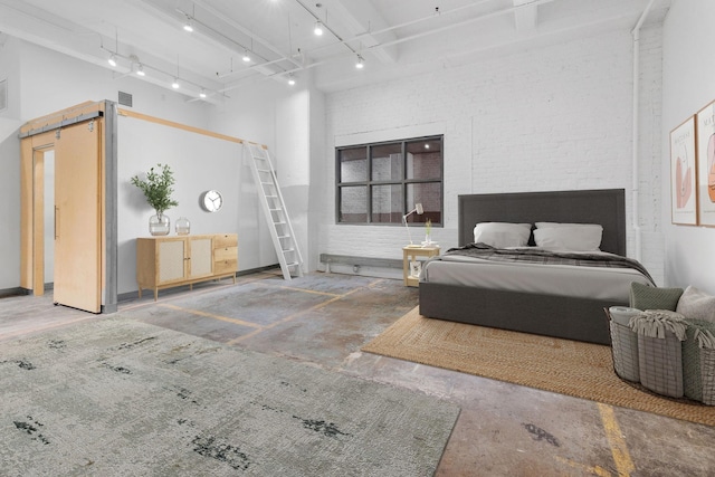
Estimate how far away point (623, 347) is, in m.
2.199
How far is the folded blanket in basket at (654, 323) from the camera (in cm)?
201.6
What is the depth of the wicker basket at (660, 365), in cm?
201.0
